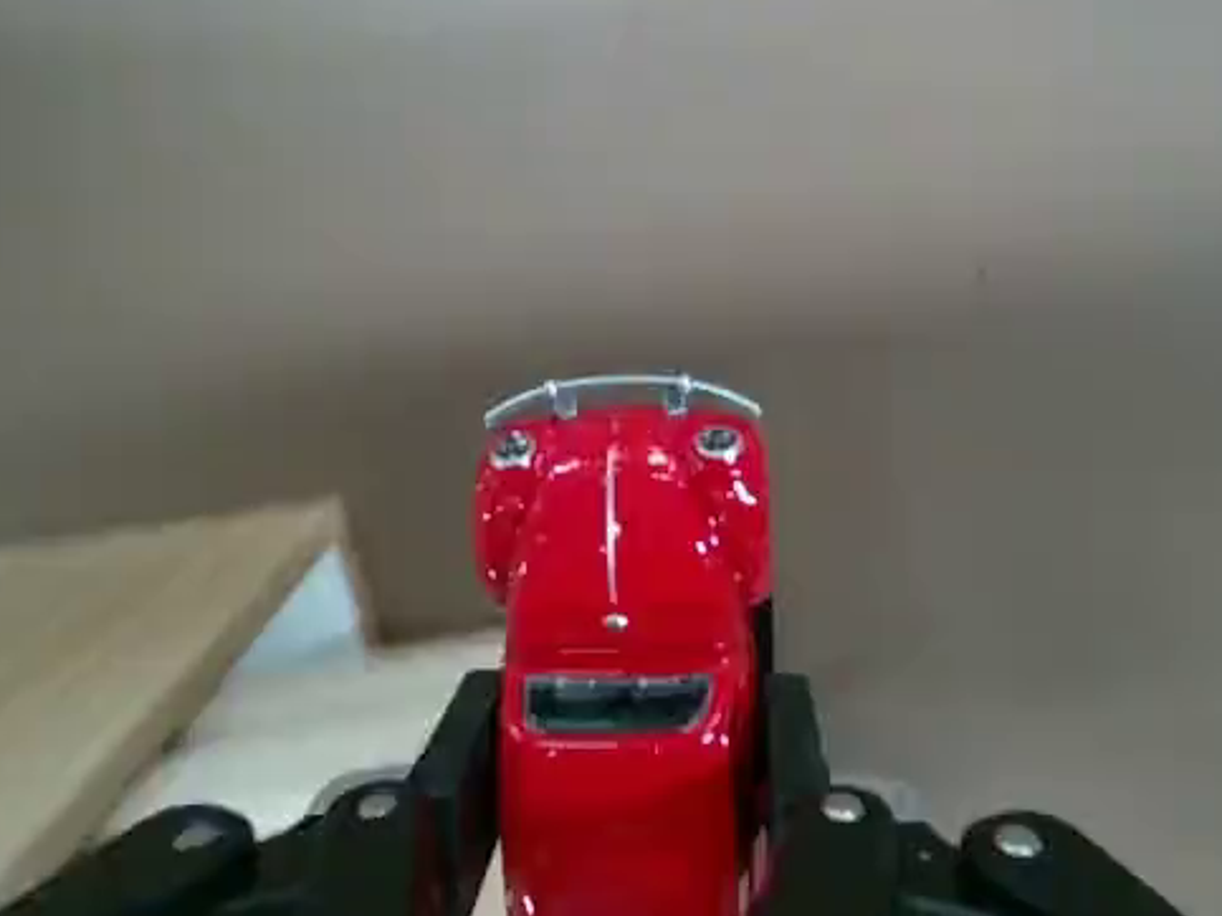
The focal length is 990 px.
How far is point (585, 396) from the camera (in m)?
0.160
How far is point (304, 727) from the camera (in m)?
0.324
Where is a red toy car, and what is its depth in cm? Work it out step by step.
Position in the image: (623, 542)
Edge pixels: (505, 689), (756, 683)
Size in pixels = sqrt((756 - 505)**2 + (689 - 683)**2) = 251 px
Real size ~ 3.3 cm
Depth = focal length * real size / size in pixels = 990 * 3.3 / 251 = 13.0 cm
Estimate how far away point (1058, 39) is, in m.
0.341
